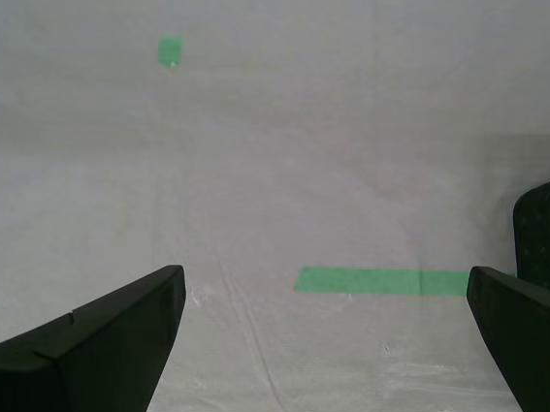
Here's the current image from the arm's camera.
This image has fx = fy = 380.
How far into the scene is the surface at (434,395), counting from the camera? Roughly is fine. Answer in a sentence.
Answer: From where the picture was taken, the surface at (434,395) is about 27 cm away.
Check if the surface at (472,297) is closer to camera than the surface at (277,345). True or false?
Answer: True
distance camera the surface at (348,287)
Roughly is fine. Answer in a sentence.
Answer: The estimated depth of the surface at (348,287) from the camera is 29 cm.
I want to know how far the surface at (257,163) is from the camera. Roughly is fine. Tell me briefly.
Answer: The depth at the surface at (257,163) is 30 cm.
